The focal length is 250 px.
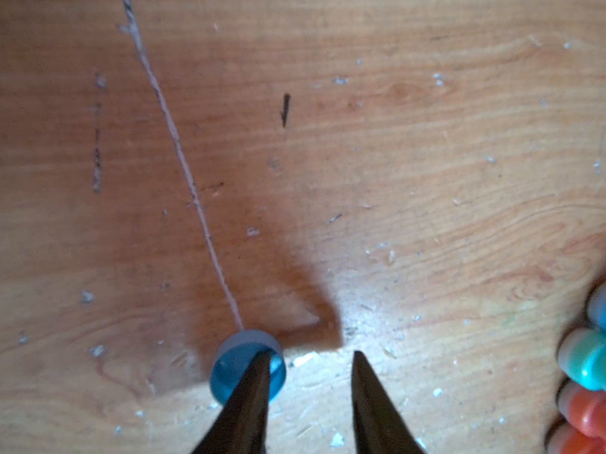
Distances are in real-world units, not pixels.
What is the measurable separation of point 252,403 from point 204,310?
0.033 metres

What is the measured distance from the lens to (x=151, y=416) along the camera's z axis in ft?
0.311

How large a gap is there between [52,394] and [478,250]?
0.165 meters

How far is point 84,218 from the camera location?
78 millimetres

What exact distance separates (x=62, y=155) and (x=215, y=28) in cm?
5.6

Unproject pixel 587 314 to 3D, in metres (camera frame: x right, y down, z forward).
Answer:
(0.144, 0.042, 0.129)

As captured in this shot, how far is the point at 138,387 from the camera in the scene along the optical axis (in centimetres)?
9.2

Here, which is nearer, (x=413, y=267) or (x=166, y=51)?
(x=166, y=51)

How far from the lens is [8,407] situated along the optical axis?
8.5 centimetres

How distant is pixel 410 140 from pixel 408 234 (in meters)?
0.033

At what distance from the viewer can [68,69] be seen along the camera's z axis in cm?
6.9

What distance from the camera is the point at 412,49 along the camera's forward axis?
8.6 centimetres

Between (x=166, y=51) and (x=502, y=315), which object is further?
(x=502, y=315)

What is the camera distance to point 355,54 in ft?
0.272

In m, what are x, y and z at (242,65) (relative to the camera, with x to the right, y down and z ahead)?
(-0.018, -0.046, 0.077)

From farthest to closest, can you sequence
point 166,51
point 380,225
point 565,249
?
point 565,249
point 380,225
point 166,51

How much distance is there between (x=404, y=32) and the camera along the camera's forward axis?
84 millimetres

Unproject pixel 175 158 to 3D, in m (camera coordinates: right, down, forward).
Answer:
(-0.039, -0.020, 0.079)

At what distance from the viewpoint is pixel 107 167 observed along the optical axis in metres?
0.076

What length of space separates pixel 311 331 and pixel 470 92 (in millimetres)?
104

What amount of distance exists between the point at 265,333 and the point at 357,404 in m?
0.038

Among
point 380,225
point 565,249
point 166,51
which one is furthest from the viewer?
point 565,249
